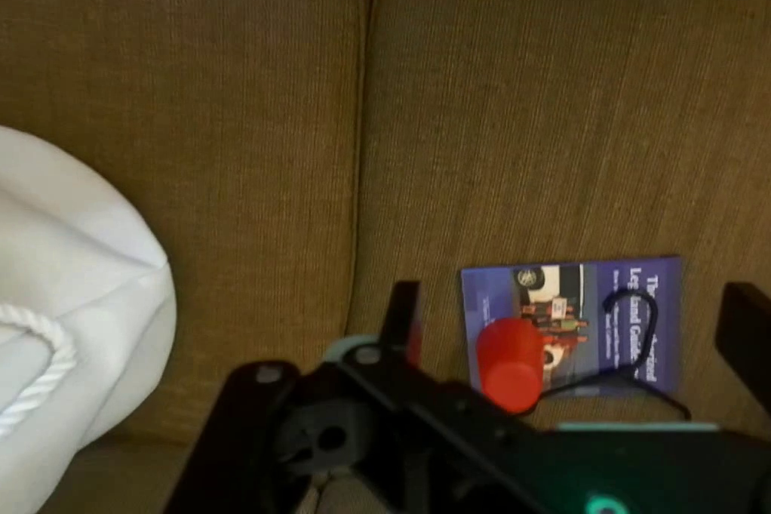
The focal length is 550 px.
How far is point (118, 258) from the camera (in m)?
0.544
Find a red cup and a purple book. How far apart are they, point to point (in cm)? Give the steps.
Red cup: pixel (510, 339), depth: about 56.2 cm
Purple book: pixel (551, 293), depth: about 59.4 cm
Gap across the image: about 6.3 cm
Depth gap = 59.4 - 56.2 = 3.2 cm
Total distance = sqrt(gap across the image^2 + depth gap^2) = sqrt(6.3^2 + 3.2^2) = 7.1 cm
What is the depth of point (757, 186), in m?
0.559
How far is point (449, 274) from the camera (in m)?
0.598
